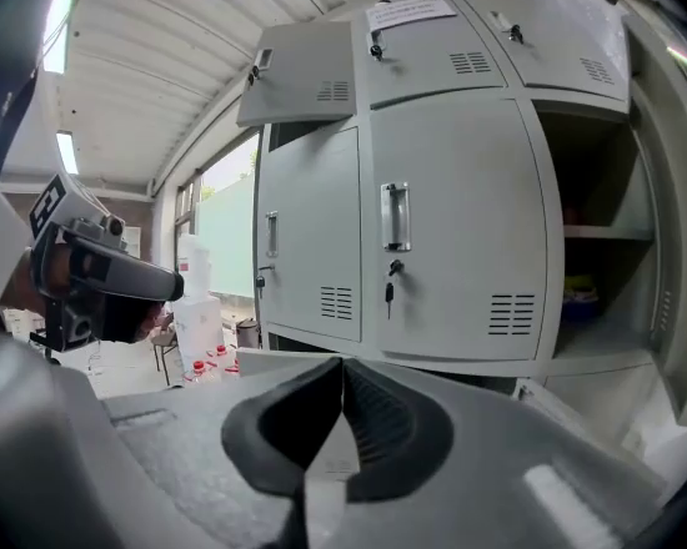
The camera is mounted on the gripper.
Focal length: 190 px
Is the spot at <316, 232> farther from the camera than the spot at <400, 341>? (yes/no)
Yes.
is the spot at <365, 298> further away than 20 cm from cam
(yes/no)
Yes.
Along the viewing direction, how far away is the spot at <275, 288>?
43.8 cm.
